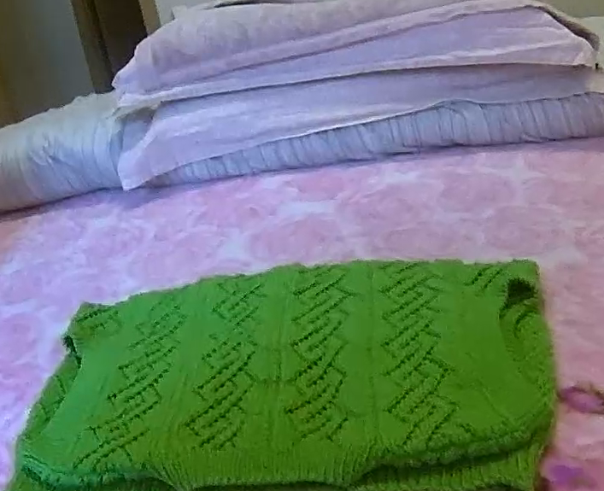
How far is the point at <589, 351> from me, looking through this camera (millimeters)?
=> 412 millimeters.
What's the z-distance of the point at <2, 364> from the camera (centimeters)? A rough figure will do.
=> 57 centimeters.
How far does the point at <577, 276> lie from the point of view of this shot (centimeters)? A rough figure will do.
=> 53 centimeters.
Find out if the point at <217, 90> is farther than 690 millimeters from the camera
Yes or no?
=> Yes.
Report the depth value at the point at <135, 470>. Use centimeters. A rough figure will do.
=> 35 centimeters.
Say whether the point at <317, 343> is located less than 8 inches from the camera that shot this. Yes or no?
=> No.
